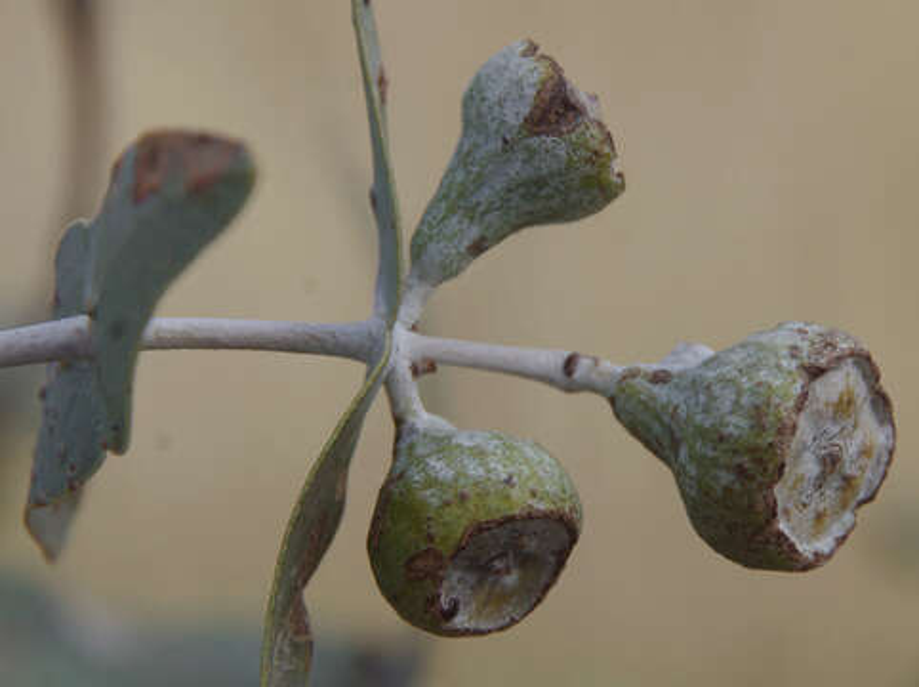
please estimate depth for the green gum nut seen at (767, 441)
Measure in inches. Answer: around 2.9 inches
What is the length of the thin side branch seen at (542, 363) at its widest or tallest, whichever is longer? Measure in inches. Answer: around 0.6 inches
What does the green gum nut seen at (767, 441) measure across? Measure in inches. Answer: around 0.5 inches
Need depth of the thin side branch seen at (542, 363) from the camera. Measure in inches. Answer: around 3.3 inches
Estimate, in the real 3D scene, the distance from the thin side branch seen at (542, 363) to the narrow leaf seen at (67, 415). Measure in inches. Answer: around 1.0 inches
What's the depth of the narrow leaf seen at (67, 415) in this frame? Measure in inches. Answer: around 3.1 inches
